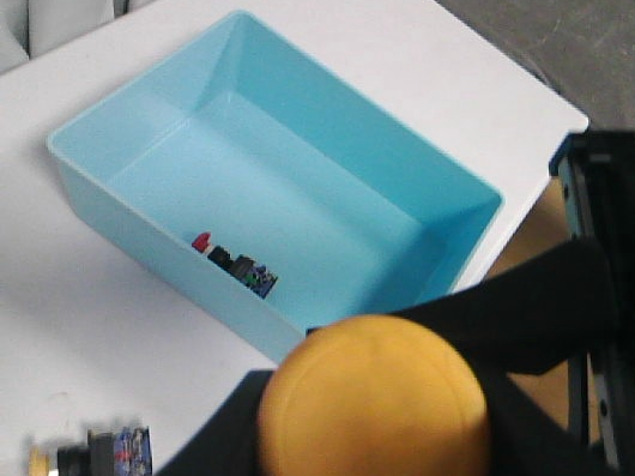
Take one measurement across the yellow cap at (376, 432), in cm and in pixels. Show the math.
True size ≈ 3.6 cm
Opposite edges: (259, 432), (488, 432)
Apparent size = 488 - 259 = 229 px
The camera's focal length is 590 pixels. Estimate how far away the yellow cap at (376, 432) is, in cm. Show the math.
Distance from the camera = focal length · true size / apparent size = 590 · 3.6 / 229 = 9.3 cm
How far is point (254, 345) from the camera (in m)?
0.509
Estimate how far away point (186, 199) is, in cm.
55.9
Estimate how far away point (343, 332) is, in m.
0.098
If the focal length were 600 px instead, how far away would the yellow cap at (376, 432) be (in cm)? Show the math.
Distance from the camera = focal length · true size / apparent size = 600 · 3.6 / 229 = 9.4 cm
